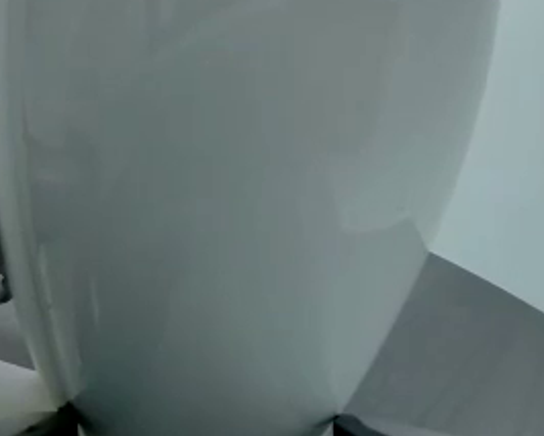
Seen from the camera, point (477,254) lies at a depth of 59.7 cm.
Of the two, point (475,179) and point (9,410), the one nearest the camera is point (9,410).
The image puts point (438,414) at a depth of 25.7 cm.
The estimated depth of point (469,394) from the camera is 28.8 cm.
